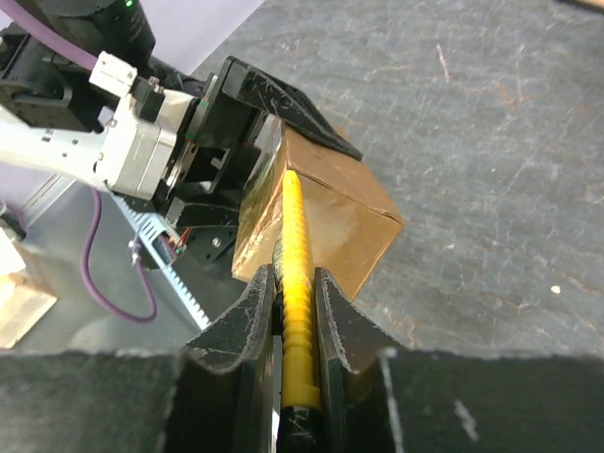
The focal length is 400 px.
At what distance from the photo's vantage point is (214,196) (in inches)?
11.85

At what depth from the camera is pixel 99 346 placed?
525mm

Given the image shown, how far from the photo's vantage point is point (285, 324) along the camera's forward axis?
0.106 metres

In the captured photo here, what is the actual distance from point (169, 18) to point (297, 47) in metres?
0.258

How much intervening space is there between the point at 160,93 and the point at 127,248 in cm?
43.0

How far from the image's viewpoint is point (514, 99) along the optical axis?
446 millimetres

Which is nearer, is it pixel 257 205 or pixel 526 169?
pixel 257 205

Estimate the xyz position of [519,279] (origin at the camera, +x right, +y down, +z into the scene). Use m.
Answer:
(0.204, 0.050, 0.371)

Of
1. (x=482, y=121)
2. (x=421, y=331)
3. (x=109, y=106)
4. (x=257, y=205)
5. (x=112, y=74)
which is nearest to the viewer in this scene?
(x=112, y=74)

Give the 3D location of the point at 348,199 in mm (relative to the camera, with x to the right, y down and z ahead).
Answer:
(24, -14, 207)

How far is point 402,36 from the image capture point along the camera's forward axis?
547mm

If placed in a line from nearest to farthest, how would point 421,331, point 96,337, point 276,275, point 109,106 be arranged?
point 276,275
point 109,106
point 421,331
point 96,337

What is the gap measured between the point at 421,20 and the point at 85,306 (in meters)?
0.622

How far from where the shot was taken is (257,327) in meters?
0.091

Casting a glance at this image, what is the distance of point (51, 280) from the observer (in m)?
0.613

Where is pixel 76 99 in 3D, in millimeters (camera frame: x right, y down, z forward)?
(-176, -100, 307)

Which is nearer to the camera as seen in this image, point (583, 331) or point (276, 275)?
point (276, 275)

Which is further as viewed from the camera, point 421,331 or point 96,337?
point 96,337

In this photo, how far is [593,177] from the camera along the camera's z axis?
0.382 metres

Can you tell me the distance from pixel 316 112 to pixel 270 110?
0.049 metres

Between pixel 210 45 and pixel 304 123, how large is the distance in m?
0.602

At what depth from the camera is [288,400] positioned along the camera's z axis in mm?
86

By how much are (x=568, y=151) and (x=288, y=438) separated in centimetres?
43.9
